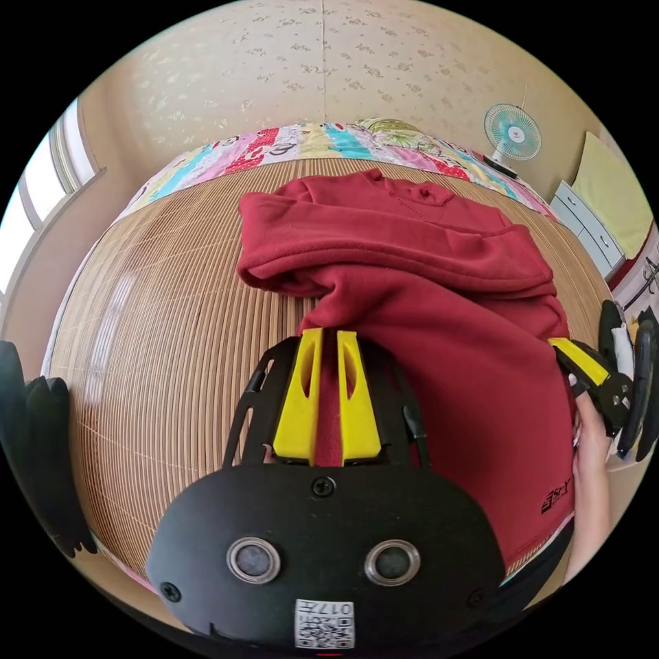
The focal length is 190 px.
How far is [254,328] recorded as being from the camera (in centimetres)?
21.2

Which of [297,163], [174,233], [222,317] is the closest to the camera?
[222,317]

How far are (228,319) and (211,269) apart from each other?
10.7cm

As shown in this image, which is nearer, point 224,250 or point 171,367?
point 171,367

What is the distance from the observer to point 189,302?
23.0 cm

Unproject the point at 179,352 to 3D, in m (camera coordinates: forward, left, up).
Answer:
(0.198, 0.193, -0.020)

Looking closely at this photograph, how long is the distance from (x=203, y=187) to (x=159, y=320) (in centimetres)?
50.9

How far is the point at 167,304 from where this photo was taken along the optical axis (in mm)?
230

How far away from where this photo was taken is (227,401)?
0.177 meters

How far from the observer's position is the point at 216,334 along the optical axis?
20.8 cm

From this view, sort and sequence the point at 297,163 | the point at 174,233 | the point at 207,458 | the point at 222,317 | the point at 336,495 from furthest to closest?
the point at 297,163
the point at 174,233
the point at 222,317
the point at 207,458
the point at 336,495

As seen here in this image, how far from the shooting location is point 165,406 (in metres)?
0.169

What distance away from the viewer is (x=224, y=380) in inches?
7.31

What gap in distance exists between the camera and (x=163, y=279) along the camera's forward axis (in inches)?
9.98

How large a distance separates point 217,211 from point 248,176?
0.662ft

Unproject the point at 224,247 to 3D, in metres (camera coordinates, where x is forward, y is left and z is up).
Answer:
(0.274, 0.180, 0.148)

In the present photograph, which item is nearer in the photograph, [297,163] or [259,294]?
[259,294]

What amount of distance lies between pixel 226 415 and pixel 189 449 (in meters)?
0.063

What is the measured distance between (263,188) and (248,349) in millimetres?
408

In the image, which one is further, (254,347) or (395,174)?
(395,174)

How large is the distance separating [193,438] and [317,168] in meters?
0.636

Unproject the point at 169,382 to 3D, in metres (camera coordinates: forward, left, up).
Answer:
(0.182, 0.198, -0.056)

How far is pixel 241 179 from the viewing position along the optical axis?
1.332 ft
